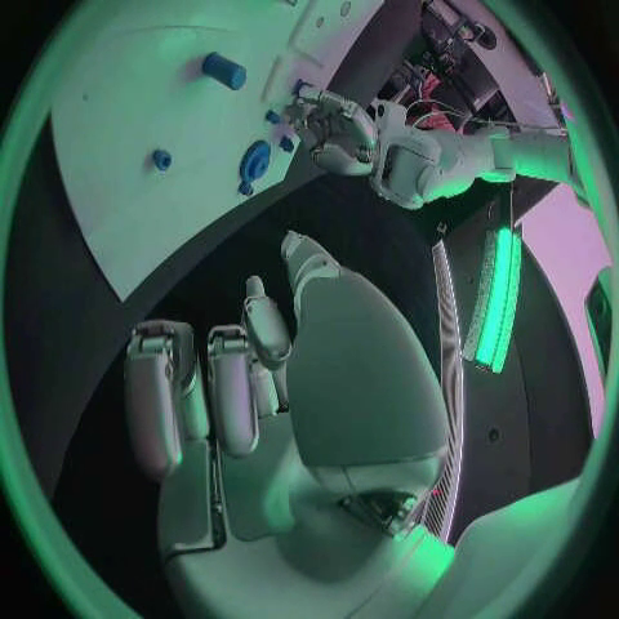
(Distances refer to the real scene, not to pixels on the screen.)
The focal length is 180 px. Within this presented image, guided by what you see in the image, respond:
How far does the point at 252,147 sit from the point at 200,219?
0.116 meters

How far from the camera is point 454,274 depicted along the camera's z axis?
1.572 metres

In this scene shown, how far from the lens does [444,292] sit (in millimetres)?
1597

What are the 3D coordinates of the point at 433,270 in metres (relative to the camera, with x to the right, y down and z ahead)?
(1.669, -0.410, 1.855)

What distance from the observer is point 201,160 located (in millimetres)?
149

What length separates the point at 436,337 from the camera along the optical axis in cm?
137.1

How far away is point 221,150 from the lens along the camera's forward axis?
0.539 feet

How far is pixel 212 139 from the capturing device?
0.460ft

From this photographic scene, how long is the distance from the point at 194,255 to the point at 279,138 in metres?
0.230

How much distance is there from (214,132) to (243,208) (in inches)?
8.12

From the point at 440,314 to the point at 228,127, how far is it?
6.776 feet

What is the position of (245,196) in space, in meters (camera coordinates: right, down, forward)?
(-0.113, -0.174, 0.296)

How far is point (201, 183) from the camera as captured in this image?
175 mm

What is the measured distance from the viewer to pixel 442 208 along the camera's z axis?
1.805 m

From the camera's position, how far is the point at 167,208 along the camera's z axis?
5.78 inches

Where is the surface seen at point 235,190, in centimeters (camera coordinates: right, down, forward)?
(-11.6, -16.1, 25.3)
